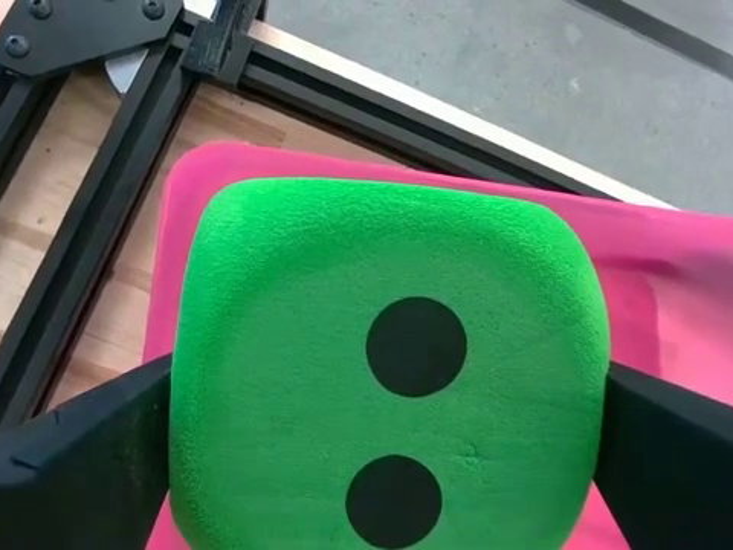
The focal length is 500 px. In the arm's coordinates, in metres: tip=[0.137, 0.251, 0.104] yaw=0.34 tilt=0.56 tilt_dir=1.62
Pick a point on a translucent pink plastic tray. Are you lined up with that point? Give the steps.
Translucent pink plastic tray: pixel (704, 274)
Going straight down, the gripper lands at: (379, 365)
Offset right in the picture ≈ 0.185 m
Offset up in the picture ≈ 0.045 m
Picture right, in the arm's axes = (cos(yaw), sin(yaw)) = (cos(0.34), sin(0.34)) = (0.943, 0.333)
Picture up, in the arm's axes = (-sin(yaw), cos(yaw)) = (-0.333, 0.943)
Move = offset right × picture right + offset up × picture up = 0.185 × (0.943, 0.333) + 0.045 × (-0.333, 0.943) = (0.159, 0.104) m
Target = tip + move = (0.137, 0.251) + (0.159, 0.104) = (0.296, 0.355) m
Distance to move = √(0.159² + 0.104²) = 0.190 m
Lined up (within 0.02 m)? 0.190 ≥ 0.02, so no
